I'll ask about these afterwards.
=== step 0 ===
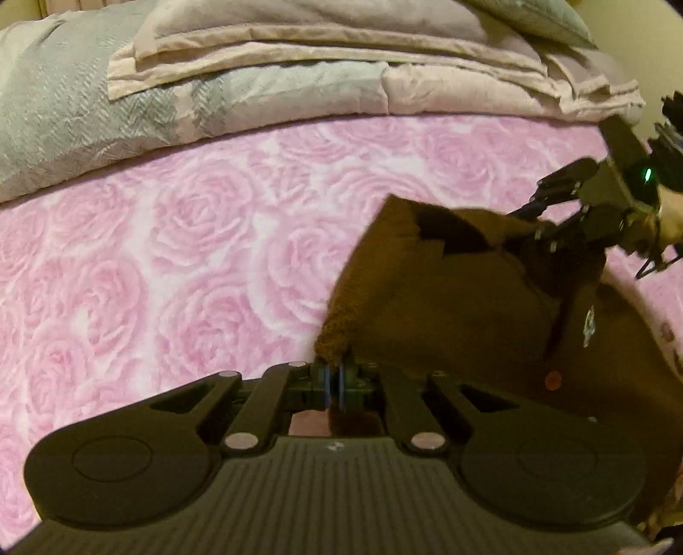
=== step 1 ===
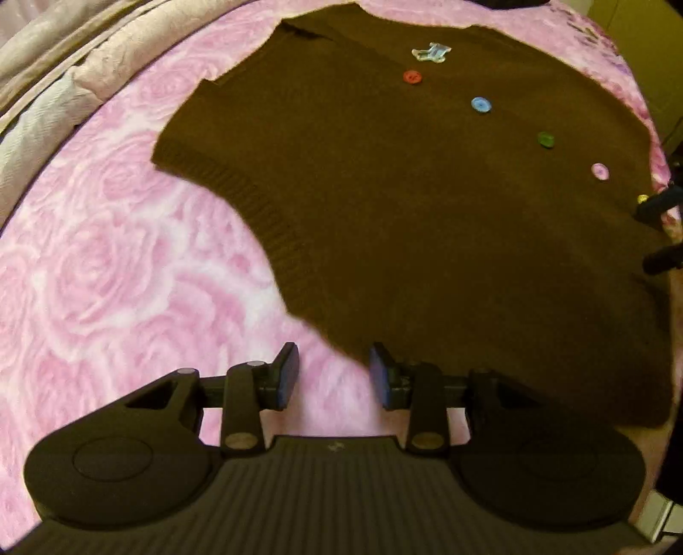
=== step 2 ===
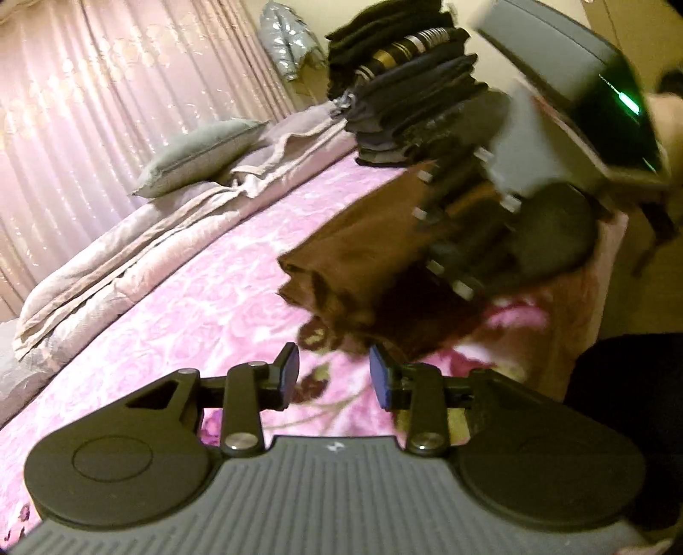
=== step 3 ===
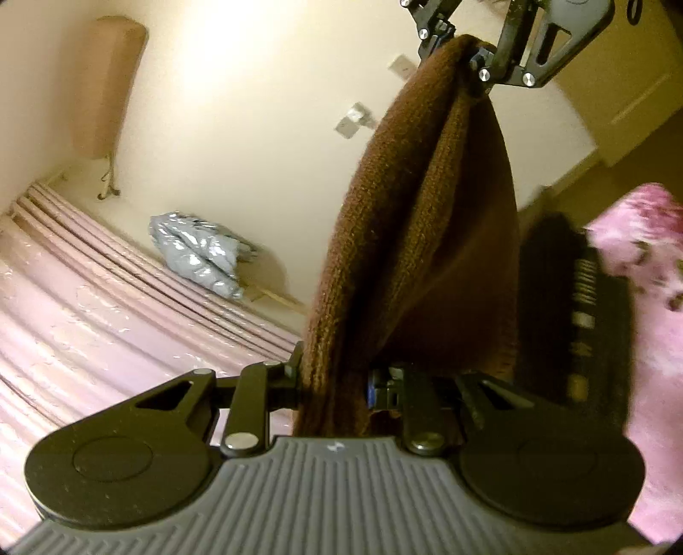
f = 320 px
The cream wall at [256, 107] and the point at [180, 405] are 145.5 centimeters apart.
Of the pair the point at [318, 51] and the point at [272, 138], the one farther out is the point at [272, 138].
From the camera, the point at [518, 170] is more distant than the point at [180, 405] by 121.6 centimeters.
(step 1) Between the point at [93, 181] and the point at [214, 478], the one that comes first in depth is the point at [214, 478].
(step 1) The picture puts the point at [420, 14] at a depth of 36.1 centimeters.
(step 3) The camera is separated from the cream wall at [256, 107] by 124.3 centimeters.
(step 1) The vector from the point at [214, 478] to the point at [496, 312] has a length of 15.7 centimeters.
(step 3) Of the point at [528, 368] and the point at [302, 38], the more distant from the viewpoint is the point at [302, 38].
